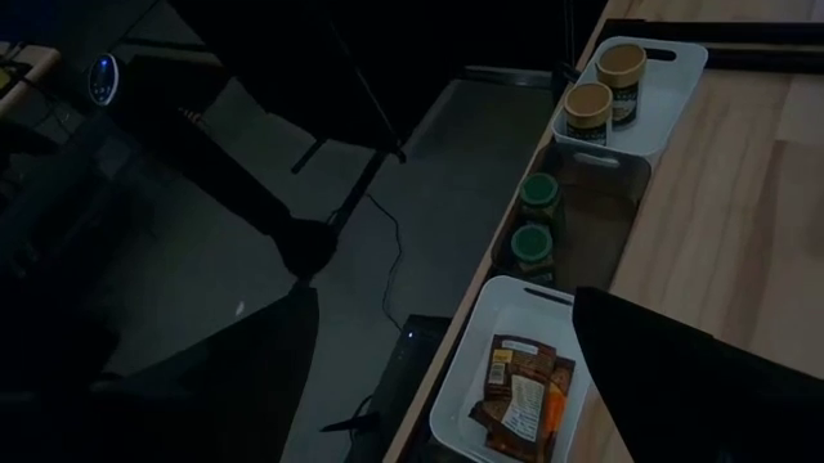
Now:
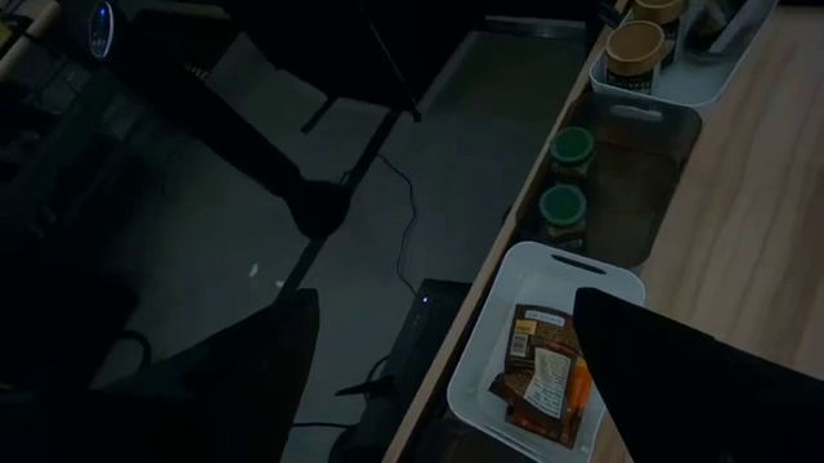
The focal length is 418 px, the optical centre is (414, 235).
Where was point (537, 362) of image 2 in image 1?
[514, 388]
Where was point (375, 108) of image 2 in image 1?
[361, 150]
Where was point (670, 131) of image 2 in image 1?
[626, 176]
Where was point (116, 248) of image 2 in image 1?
[99, 287]
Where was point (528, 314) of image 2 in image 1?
[504, 344]
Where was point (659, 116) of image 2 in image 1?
[616, 163]
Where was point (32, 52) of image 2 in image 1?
[29, 95]
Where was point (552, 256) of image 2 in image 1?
[525, 289]
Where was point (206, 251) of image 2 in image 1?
[192, 289]
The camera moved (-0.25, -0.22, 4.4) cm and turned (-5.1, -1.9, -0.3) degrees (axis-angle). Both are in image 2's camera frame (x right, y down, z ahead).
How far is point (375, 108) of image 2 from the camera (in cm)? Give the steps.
Match in image 1: (361, 150)
Lens distortion: small
Corrected for the turn = (361, 150) rotated by (5.1, 1.9, 0.3) degrees = (375, 111)
Parallax in y = 111 − 108 = 3 px, too small to triangulate
Depth ≈ 203.8 cm
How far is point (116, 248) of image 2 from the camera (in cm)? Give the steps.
Match in image 1: (99, 287)
Lens distortion: small
Corrected for the turn = (99, 287) rotated by (5.1, 1.9, 0.3) degrees = (122, 247)
Parallax in x = 122 − 116 = 6 px, too small to triangulate
Depth ≈ 234.7 cm
